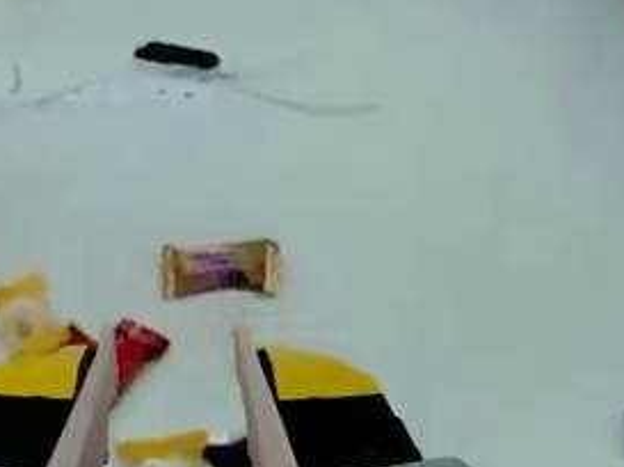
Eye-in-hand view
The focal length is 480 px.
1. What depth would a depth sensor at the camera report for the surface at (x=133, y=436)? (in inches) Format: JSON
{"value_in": 10.2}
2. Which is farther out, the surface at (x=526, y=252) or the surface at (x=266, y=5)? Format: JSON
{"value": "surface at (x=266, y=5)"}
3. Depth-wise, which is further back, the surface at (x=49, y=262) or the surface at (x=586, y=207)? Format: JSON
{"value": "surface at (x=586, y=207)"}
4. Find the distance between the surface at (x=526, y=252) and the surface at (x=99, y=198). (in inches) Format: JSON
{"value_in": 14.5}
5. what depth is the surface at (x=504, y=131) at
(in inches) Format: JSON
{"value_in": 19.5}
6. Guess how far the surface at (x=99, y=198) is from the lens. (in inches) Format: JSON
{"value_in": 15.3}
